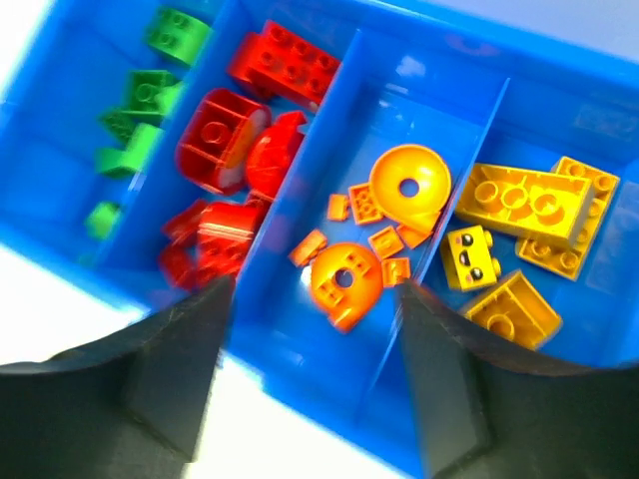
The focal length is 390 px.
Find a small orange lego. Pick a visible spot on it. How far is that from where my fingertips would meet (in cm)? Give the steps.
Where the fingertips would meet: pixel (313, 286), depth ≈ 14.9 cm
Small orange lego: pixel (386, 243), depth ≈ 24.3 cm
Ahead = object depth - fingertip depth = 24.3 - 14.9 = 9.4 cm
Right of the fingertips ≈ 4.2 cm
Down from the fingertips ≈ -1.5 cm
Distance = sqrt(ahead^2 + right^2 + down^2) = sqrt(9.4^2 + 4.2^2 + (-1.5)^2) = 10.4 cm
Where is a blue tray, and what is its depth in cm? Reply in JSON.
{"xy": [500, 95], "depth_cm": 19.5}
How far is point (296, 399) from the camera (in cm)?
16.8
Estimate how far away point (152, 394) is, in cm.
9.0
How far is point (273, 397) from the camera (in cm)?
17.0
